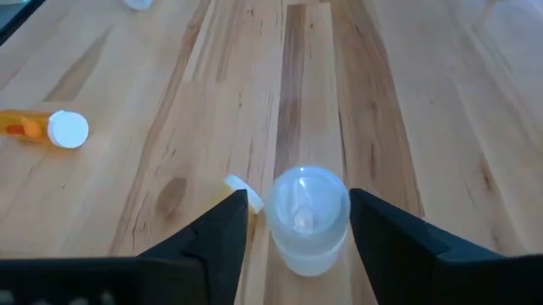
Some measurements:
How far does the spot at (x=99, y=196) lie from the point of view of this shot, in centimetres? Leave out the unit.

18.2

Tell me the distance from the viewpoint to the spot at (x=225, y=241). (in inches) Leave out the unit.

2.9

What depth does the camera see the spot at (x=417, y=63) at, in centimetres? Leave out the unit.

22.4

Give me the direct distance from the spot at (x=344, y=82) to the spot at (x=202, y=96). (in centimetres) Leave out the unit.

11.6

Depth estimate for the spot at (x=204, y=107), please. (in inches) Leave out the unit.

8.6

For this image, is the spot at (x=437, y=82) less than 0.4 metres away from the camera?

yes

